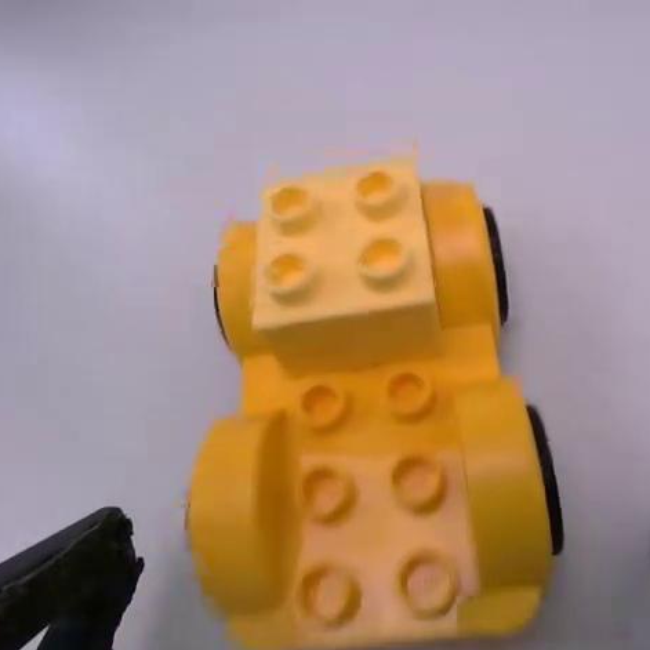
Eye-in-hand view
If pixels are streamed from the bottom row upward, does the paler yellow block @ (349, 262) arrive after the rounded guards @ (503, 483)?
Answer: Yes.
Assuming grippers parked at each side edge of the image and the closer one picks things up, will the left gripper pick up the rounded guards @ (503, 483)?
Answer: No.
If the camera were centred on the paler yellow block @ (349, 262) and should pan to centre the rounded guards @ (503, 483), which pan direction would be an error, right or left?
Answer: Left.
